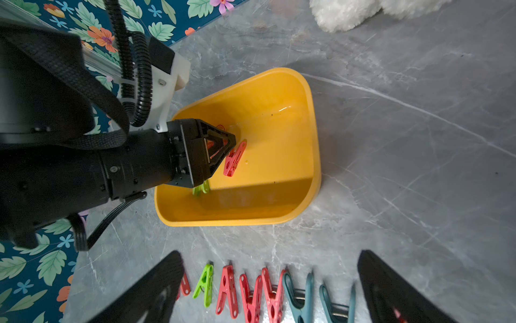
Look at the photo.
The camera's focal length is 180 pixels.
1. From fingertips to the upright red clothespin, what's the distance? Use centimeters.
17.0
